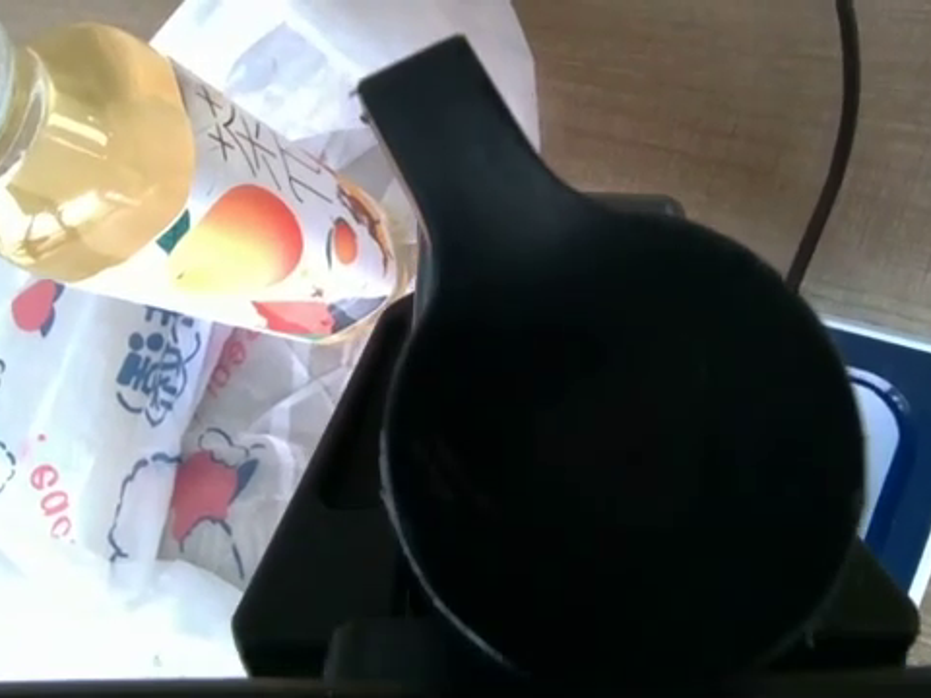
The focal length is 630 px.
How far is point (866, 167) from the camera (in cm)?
21.0
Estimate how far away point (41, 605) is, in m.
0.238
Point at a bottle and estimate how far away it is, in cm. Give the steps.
Position in the image: (146, 196)
Opposite edges: (91, 290), (155, 50)
Apparent span = sqrt((155 - 91)^2 + (290 - 50)^2) = 248 px
Real span ≈ 6.3 cm
Distance from the camera = focal length * real span / apparent span = 630 * 6.3 / 248 = 16.0 cm
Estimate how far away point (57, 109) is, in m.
0.136
